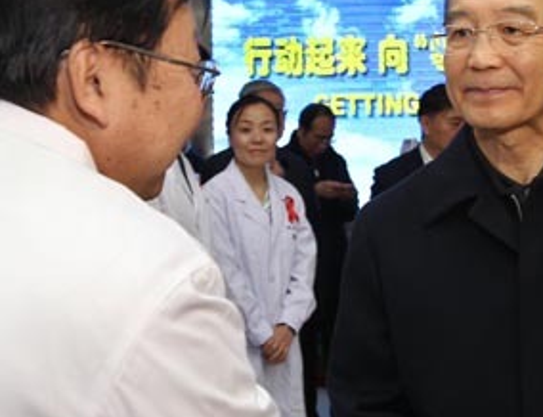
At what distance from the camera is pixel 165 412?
90cm

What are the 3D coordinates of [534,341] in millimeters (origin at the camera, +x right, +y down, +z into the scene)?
(335, 169, 1354)

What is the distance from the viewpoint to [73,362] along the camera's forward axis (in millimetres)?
877

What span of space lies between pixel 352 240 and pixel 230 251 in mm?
2193

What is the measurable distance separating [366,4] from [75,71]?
280 inches

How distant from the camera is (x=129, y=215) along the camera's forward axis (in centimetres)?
95

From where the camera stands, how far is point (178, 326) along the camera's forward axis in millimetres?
903

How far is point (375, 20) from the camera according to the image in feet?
26.0

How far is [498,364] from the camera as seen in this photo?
1379mm

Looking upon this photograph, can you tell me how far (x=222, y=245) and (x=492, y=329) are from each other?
236cm

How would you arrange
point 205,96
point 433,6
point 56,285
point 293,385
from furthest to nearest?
point 433,6 > point 293,385 > point 205,96 > point 56,285

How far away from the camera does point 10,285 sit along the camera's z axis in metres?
0.88

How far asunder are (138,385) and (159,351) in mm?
32

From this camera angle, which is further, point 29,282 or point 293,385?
point 293,385

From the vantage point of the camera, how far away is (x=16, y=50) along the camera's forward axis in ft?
3.37

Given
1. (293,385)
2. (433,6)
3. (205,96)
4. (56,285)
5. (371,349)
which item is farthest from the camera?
(433,6)

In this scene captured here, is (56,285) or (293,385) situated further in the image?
(293,385)

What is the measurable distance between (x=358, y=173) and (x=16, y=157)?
7.00 m

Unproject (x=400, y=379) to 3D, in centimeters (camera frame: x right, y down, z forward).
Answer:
(18, 23, 146)

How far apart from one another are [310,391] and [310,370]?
0.35 feet

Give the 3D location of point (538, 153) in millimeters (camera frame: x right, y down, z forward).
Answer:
(366, -76, 1471)

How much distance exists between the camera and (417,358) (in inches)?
56.0

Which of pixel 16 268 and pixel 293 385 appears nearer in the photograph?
pixel 16 268
